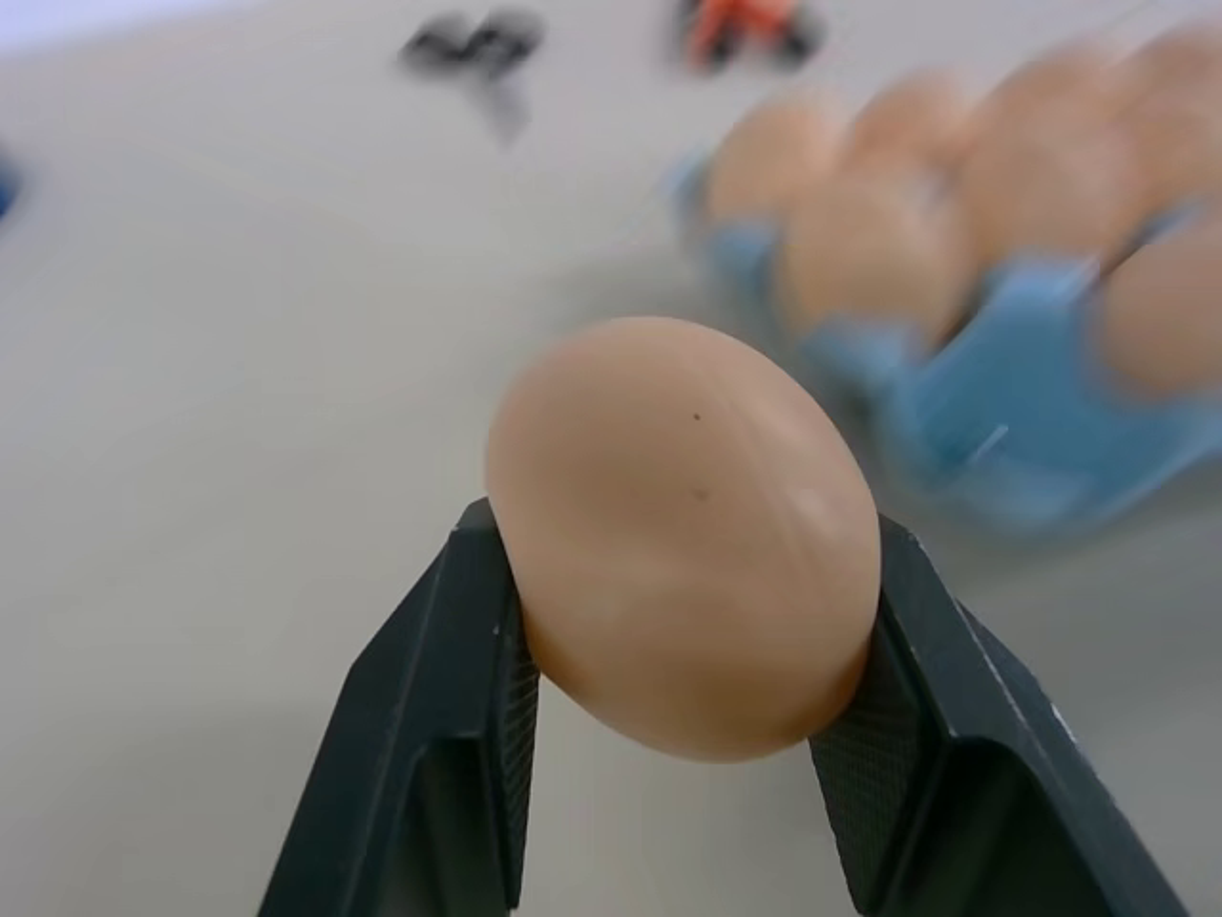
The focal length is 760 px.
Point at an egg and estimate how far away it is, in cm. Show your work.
Pixel: (680, 497)
Edge pixels: (632, 320), (750, 757)
Span in the image = sqrt((750 - 632)**2 + (757 - 320)**2) = 453 px
Real span ~ 4.3 cm
Distance = focal length * real span / span in the image = 760 * 4.3 / 453 = 7.2 cm
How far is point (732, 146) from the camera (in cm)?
21.1
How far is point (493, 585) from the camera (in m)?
0.07
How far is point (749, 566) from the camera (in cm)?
6.5
